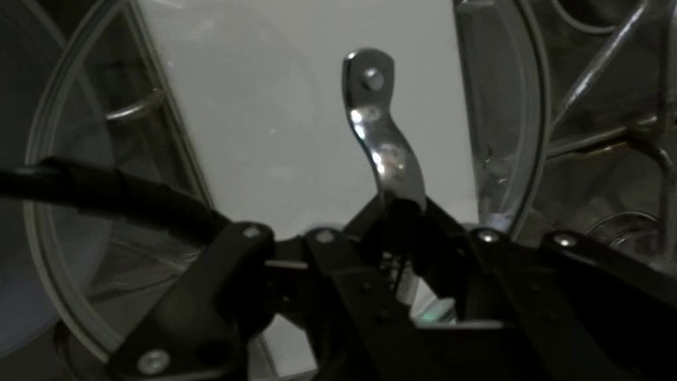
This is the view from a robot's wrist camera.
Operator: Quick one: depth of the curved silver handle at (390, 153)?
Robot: It's about 15.0cm away.
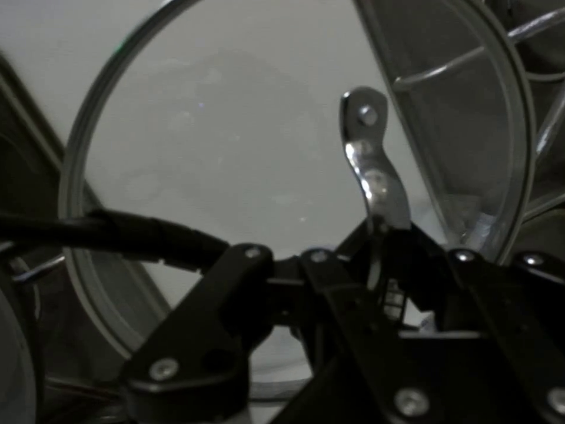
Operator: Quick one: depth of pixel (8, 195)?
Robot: It's about 24.5cm away.
